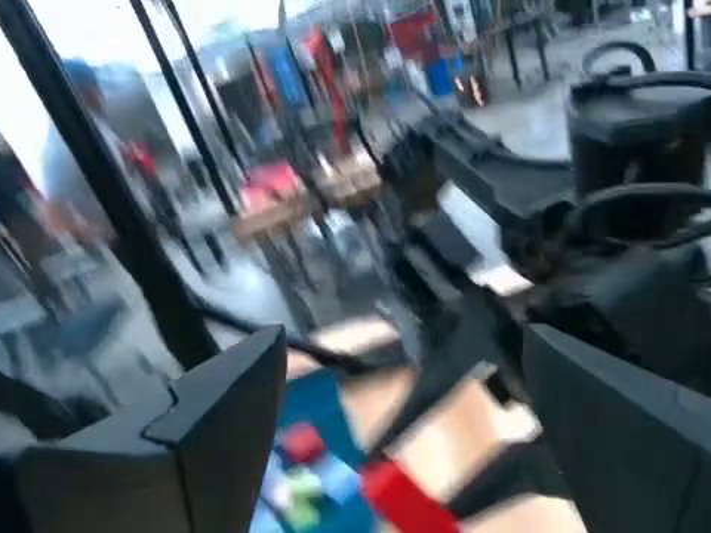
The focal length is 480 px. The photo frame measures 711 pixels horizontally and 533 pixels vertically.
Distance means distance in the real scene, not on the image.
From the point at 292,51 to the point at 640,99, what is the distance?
10.571 ft

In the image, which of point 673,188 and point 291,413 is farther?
point 291,413

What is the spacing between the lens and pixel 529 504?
0.513 metres

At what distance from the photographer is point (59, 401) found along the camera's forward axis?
2.389 ft

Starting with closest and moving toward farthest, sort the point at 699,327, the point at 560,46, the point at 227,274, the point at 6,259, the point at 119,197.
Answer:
the point at 699,327 → the point at 119,197 → the point at 227,274 → the point at 6,259 → the point at 560,46

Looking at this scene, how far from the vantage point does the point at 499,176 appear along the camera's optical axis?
36.2 centimetres

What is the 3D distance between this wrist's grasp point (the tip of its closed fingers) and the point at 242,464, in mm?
46

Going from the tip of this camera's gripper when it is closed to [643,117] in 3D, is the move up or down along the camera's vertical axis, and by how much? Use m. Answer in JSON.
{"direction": "up", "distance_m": 0.083}

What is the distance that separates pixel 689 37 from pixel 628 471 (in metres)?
4.469

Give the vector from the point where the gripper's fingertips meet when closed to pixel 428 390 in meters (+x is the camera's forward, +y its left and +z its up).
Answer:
(0.105, -0.020, -0.037)

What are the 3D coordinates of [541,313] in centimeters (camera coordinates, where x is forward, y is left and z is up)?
(21.7, -8.5, -2.1)

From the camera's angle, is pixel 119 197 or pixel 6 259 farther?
pixel 6 259

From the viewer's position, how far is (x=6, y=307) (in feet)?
9.065

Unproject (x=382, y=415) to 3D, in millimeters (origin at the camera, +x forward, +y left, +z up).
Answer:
(719, -41, -222)

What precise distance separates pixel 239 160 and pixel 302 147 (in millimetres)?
400

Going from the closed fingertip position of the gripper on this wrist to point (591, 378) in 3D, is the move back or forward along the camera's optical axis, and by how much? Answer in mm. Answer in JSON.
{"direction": "back", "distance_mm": 30}

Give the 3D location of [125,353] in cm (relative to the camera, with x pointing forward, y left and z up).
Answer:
(284.3, 134.8, -50.7)

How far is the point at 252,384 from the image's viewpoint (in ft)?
0.272

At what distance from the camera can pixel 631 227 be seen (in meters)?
0.232

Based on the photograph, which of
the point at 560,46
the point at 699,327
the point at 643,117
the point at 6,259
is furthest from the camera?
the point at 560,46

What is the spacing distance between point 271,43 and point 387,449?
10.945 ft

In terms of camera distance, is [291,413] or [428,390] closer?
[428,390]

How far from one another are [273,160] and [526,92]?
14.520 ft

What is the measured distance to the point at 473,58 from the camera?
5.736 m

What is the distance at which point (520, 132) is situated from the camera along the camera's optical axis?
4716 mm

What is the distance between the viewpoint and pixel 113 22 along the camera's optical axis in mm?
3067

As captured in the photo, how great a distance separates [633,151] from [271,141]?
2.852 metres
